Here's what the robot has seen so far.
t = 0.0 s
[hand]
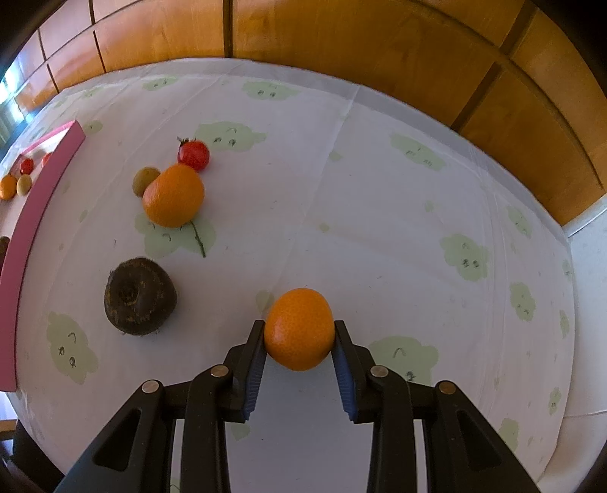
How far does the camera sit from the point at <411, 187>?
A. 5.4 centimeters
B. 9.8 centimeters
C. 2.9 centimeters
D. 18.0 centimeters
D. 18.0 centimeters
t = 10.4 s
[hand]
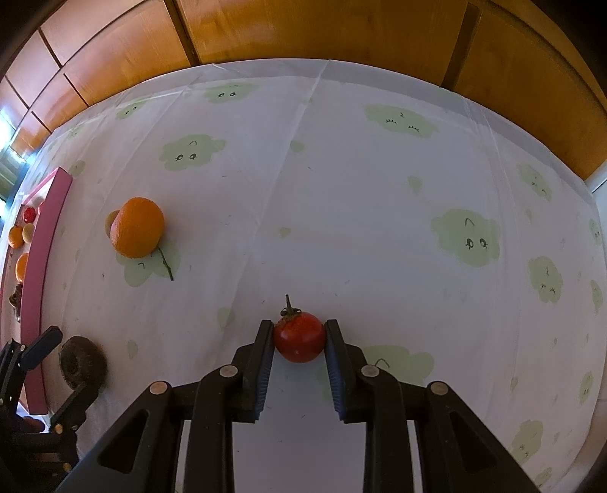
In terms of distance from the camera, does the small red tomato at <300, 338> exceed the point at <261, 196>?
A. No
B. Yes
A. No
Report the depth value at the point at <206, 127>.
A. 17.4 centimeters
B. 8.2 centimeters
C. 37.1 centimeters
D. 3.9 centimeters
A. 17.4 centimeters
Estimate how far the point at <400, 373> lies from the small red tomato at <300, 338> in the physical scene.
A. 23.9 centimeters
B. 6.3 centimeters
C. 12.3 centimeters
B. 6.3 centimeters
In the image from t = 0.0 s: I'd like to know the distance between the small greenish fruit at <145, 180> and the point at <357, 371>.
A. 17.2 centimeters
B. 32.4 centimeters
A. 17.2 centimeters
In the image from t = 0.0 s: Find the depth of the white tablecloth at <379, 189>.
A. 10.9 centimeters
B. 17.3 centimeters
B. 17.3 centimeters
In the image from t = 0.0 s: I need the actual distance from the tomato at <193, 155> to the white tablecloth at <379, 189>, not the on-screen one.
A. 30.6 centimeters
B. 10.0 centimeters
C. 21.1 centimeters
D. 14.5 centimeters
D. 14.5 centimeters
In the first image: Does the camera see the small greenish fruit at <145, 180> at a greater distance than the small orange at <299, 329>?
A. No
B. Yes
B. Yes
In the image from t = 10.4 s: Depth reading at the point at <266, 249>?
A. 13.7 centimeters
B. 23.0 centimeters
A. 13.7 centimeters
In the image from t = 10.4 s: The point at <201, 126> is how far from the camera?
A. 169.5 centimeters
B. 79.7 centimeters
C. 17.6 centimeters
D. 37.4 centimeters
C. 17.6 centimeters
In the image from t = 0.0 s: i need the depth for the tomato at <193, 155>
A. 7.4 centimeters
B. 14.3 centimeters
B. 14.3 centimeters
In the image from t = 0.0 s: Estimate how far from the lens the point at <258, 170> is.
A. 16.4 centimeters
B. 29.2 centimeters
A. 16.4 centimeters
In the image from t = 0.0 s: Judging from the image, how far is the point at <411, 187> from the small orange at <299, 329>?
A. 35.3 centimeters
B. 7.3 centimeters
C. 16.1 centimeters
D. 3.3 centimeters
C. 16.1 centimeters
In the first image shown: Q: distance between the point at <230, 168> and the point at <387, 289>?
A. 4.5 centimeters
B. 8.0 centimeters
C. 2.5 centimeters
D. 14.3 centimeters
D. 14.3 centimeters
